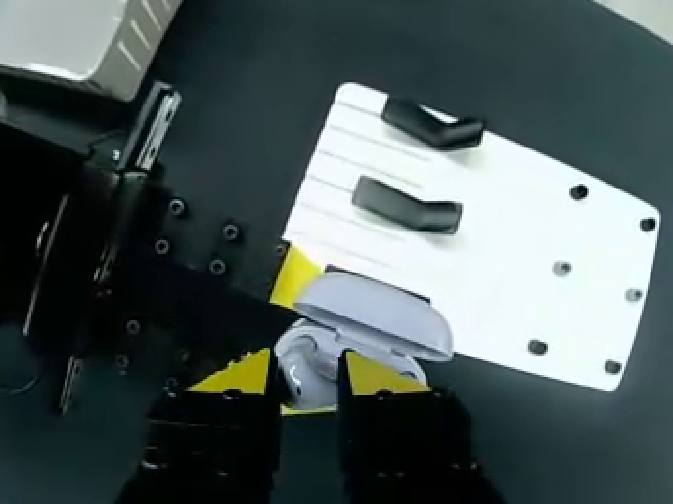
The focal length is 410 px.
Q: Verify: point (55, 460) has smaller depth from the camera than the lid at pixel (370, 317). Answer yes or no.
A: No.
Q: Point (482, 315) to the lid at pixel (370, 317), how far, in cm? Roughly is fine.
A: 19
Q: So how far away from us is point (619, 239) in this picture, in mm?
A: 281
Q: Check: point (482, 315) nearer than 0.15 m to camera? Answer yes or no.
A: No.
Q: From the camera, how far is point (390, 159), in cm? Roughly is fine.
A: 28
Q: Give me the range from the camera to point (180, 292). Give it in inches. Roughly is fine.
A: 5
